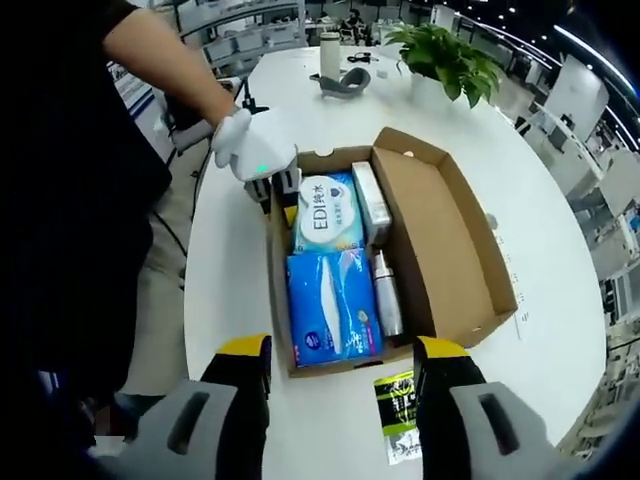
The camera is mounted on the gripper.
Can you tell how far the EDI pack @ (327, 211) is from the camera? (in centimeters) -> 28.0 centimetres.
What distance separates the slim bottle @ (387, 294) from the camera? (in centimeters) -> 26.2 centimetres.
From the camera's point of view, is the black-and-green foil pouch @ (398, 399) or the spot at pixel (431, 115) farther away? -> The spot at pixel (431, 115).
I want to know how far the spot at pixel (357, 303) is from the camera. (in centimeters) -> 23.3 centimetres.
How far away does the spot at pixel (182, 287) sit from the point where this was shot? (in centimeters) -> 28.3 centimetres.
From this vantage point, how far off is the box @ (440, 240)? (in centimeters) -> 25.5 centimetres.
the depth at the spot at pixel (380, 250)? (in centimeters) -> 29.4 centimetres.
